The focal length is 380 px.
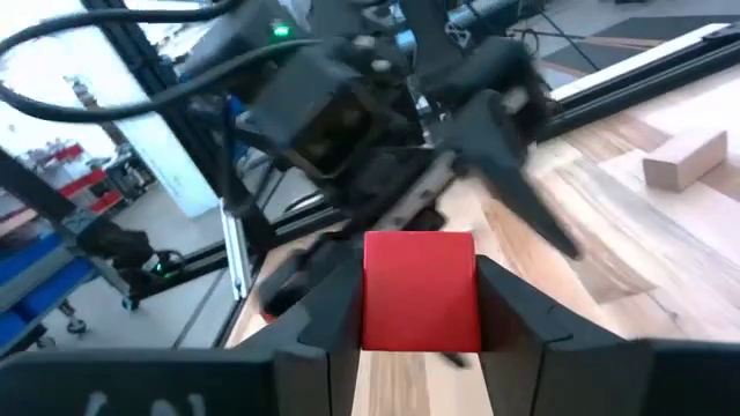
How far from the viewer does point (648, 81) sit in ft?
1.599

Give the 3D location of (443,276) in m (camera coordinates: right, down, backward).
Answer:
(0.017, 0.017, -0.097)

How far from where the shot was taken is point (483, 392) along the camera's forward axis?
24.9cm

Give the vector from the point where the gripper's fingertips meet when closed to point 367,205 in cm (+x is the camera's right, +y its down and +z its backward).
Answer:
(-1.5, -2.1, -8.8)

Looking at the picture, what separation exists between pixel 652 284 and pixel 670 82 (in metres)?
0.353

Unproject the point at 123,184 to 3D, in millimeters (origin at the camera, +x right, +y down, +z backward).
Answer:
(-2641, -265, -3878)

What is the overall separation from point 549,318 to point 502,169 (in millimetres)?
105

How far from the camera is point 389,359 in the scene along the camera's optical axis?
308 mm

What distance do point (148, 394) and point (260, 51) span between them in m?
0.195

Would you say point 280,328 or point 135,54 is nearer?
point 280,328

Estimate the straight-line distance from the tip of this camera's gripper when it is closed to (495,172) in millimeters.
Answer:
78

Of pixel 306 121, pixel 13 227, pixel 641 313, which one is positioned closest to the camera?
pixel 306 121

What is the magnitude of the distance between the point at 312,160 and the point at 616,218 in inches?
11.32

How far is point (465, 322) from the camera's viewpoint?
0.305 feet

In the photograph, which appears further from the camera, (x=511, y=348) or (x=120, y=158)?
(x=120, y=158)

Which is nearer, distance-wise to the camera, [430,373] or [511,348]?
[511,348]

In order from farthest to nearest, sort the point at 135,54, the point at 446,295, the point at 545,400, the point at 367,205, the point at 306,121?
the point at 135,54
the point at 367,205
the point at 306,121
the point at 446,295
the point at 545,400

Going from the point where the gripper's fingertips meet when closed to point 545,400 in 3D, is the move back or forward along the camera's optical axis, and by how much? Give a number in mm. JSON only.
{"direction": "back", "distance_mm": 46}

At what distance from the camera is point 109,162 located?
3758mm

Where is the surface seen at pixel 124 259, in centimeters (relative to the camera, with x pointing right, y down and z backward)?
(-40.2, 8.0, -59.3)

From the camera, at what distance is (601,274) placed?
0.942 ft

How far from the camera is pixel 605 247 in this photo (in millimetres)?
307

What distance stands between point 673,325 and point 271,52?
29.0 cm

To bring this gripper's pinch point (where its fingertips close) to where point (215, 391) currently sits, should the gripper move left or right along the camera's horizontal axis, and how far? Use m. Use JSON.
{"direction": "left", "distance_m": 0.026}

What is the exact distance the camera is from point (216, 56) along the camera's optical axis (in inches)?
7.69

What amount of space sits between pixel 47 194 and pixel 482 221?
1.951 feet

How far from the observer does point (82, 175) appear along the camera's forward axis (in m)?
3.595
